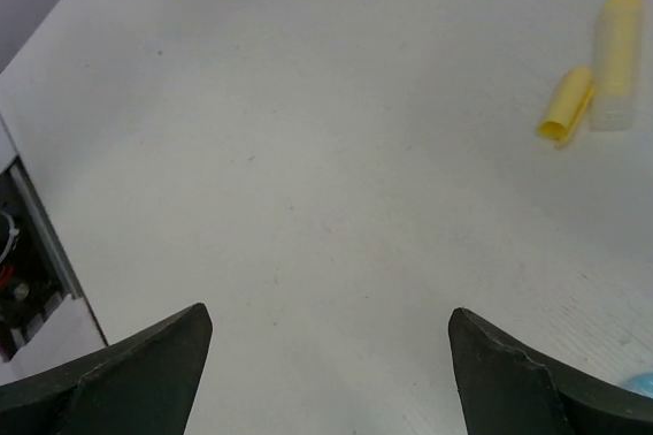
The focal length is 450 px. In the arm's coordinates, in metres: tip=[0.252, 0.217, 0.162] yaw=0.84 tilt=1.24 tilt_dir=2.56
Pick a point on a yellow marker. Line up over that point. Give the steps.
Yellow marker: pixel (614, 60)
Spot straight below the gripper: (430, 365)
Gap right in the image ≈ 0.124 m
Gap up in the image ≈ 0.170 m
Image right, in the arm's axes = (cos(yaw), sin(yaw)) = (cos(0.84), sin(0.84)) = (0.667, 0.745)
Image up, in the arm's axes = (-sin(yaw), cos(yaw)) = (-0.745, 0.667)
Move = gap right × image right + gap up × image up = 0.124 × (0.667, 0.745) + 0.170 × (-0.745, 0.667) = (-0.044, 0.206) m
New position = tip + move = (0.252, 0.217) + (-0.044, 0.206) = (0.208, 0.423) m
Distance to move = √((-0.044)² + 0.206²) = 0.211 m
Already lined up (within 0.02 m)? 0.211 ≥ 0.02, so no
